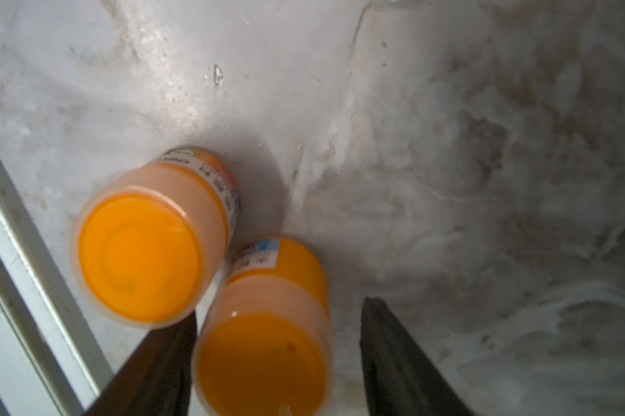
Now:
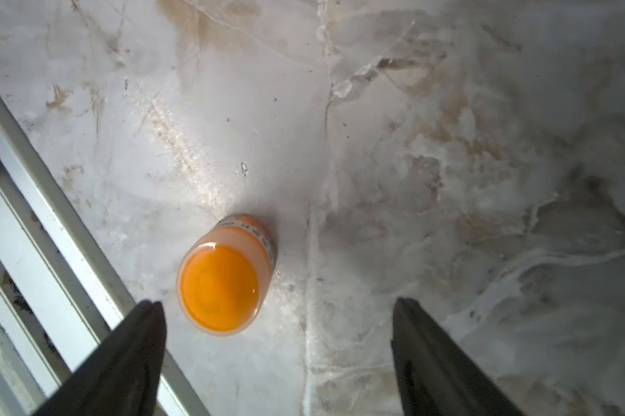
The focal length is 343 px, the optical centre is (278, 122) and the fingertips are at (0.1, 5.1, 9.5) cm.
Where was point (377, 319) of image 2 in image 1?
[357, 318]
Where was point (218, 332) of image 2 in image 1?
[129, 316]
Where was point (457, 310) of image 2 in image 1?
[467, 330]
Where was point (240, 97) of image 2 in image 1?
out of view
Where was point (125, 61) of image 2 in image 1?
out of view
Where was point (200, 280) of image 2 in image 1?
[113, 238]
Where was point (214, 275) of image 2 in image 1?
[137, 237]
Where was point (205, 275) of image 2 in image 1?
[123, 233]
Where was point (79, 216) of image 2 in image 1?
out of view
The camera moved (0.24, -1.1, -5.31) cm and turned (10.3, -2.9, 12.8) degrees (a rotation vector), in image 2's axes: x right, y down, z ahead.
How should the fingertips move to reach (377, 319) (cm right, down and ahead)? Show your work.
Match in image 1: (357, 318)
Lens distortion: small
With the camera's turn undone = (357, 318) rotated by (-10.3, 2.9, -12.8) degrees = (442, 385)
Disparity in y = 385 - 319 = 66 px
Pixels from centre = 385 - 122 = 263 px
Depth = (focal length * move down - pixels from centre * move ahead) / disparity = (343 * (-1.1) - 263 * (-5.31)) / 66 = (-377.3 - (-1396.53)) / 66 = 1019.23 / 66 = 15.4 cm
Right of the camera: about 4.5 cm
Down from the camera: about 8.3 cm
From the fingertips = (right, down, depth) - fingertips = (4.5, 8.3, 15.4) - (0.1, 5.1, 9.5) = (4.4, 3.2, 5.9) cm
Would closing now pinch that exact spot? no
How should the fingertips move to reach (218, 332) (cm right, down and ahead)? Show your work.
Match in image 1: (129, 316)
Lens distortion: small
With the camera's turn undone = (129, 316) rotated by (-10.3, 2.9, -12.8) degrees = (189, 434)
Disparity in y = 434 - 332 = 102 px
Pixels from centre = 434 - 122 = 312 px
Depth = (focal length * move down - pixels from centre * move ahead) / disparity = (343 * (-1.1) - 312 * (-5.31)) / 102 = (-377.3 - (-1656.72)) / 102 = 1279.42 / 102 = 12.5 cm
Right of the camera: about -2.2 cm
Down from the camera: about 7.2 cm
From the fingertips = (right, down, depth) - fingertips = (-2.2, 7.2, 12.5) - (0.1, 5.1, 9.5) = (-2.3, 2.1, 3.0) cm
Would closing now pinch that exact spot? no
